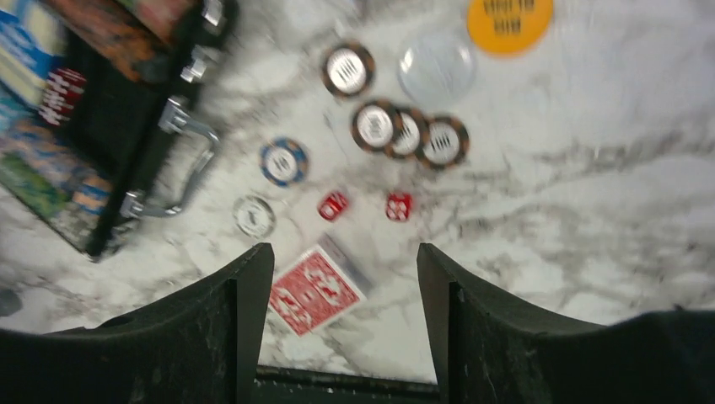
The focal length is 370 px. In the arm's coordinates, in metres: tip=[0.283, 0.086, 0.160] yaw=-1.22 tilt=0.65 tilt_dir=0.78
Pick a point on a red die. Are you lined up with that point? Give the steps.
Red die: at (398, 206)
Spot straight below the gripper: (410, 177)
Error right in the picture ≈ -0.008 m
Error up in the picture ≈ -0.022 m
Picture right, in the arm's axes = (cos(yaw), sin(yaw)) = (cos(-1.22), sin(-1.22)) = (0.344, -0.939)
Picture up, in the arm's axes = (-sin(yaw), cos(yaw)) = (0.939, 0.344)
Move = error right × picture right + error up × picture up = -0.008 × (0.344, -0.939) + (-0.022) × (0.939, 0.344) = (-0.023, 0.000) m
Goal = tip + move = (0.283, 0.086) + (-0.023, 0.000) = (0.260, 0.086) m
Distance to move = √((-0.023)² + 0.000²) = 0.023 m
Lined up (within 0.02 m)? 0.023 ≥ 0.02, so no
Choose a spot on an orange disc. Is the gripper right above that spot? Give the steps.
Orange disc: at (508, 23)
Spot straight below the gripper: (410, 177)
Error right in the picture ≈ 0.060 m
Error up in the picture ≈ 0.103 m
Picture right, in the arm's axes = (cos(yaw), sin(yaw)) = (cos(-1.22), sin(-1.22)) = (0.344, -0.939)
Picture up, in the arm's axes = (-sin(yaw), cos(yaw)) = (0.939, 0.344)
Move = error right × picture right + error up × picture up = 0.060 × (0.344, -0.939) + 0.103 × (0.939, 0.344) = (0.117, -0.021) m
Goal = tip + move = (0.283, 0.086) + (0.117, -0.021) = (0.400, 0.065) m
Distance to move = √(0.117² + (-0.021)²) = 0.119 m
Lined up (within 0.02 m)? 0.119 ≥ 0.02, so no
